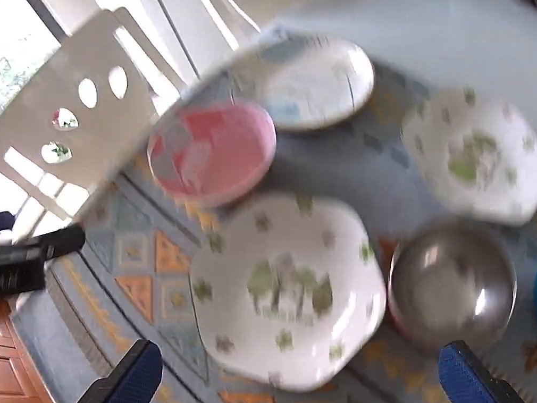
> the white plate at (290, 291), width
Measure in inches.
7.4 in
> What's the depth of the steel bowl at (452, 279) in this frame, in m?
0.303 m
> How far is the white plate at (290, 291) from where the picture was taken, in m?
0.332 m
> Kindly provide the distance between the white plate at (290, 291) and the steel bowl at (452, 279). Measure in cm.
16.7 cm
